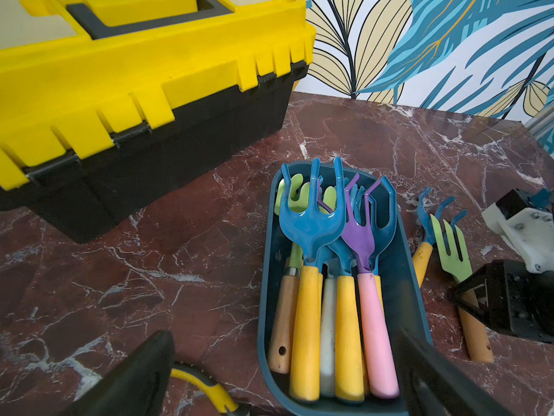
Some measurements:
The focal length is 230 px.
The picture puts point column 110, row 251 at a depth of 271 millimeters.
Point column 464, row 314 sits 295 millimeters from the camera.
Depth-wise, of point column 355, row 330 and the green rake near column 452, row 248, the nearer is point column 355, row 330.
The distance between the lens and the box wall near column 399, row 274 is 266 millimeters.
The camera sees point column 116, row 242 at a depth of 277 millimeters.
